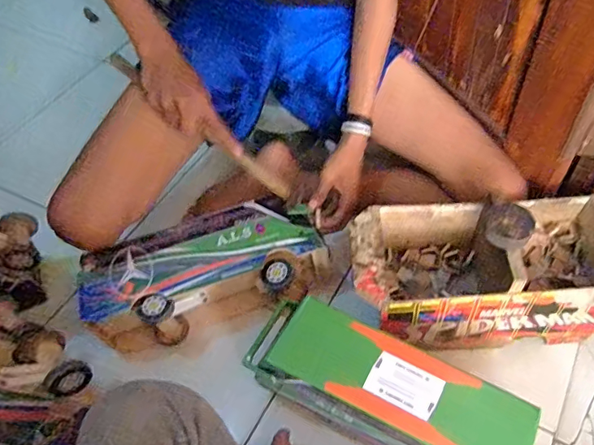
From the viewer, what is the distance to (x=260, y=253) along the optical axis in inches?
29.10

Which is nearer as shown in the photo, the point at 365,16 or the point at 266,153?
the point at 365,16

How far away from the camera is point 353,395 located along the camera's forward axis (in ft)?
1.732

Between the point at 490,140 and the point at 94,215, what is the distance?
0.619m

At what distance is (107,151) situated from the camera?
74.8 cm

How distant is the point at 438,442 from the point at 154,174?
0.565 meters

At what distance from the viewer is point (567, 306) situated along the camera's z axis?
59.5 centimetres

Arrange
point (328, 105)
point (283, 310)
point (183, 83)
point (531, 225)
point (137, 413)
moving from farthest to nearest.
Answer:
point (328, 105) → point (183, 83) → point (283, 310) → point (531, 225) → point (137, 413)

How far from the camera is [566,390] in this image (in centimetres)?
64.9

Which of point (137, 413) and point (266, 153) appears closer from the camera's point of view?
point (137, 413)

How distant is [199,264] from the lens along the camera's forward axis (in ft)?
2.408

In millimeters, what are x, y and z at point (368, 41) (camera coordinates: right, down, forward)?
(112, -265, 735)

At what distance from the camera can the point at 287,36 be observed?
0.792 meters

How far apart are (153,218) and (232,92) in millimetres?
319

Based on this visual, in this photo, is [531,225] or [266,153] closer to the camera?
[531,225]

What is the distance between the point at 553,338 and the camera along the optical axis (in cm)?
67.1

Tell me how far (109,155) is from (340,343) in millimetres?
436

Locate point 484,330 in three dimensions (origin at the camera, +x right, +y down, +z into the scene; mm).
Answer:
(272, 156, 641)

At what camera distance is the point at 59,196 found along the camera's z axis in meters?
0.743

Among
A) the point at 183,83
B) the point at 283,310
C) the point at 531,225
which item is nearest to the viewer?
the point at 531,225

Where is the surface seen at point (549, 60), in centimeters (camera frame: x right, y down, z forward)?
(32.8, -20.8, 59.8)

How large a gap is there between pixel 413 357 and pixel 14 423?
18.21 inches

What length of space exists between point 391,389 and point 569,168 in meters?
0.429
